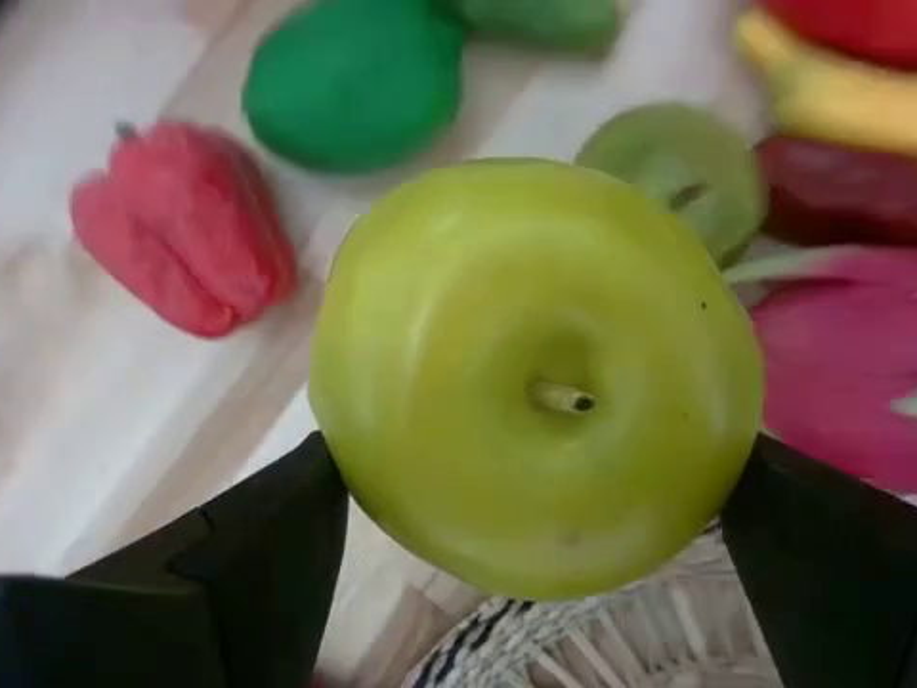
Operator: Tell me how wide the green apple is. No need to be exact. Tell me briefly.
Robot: It's about 7 centimetres across.
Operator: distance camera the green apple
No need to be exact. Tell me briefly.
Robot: The depth is 9 centimetres.
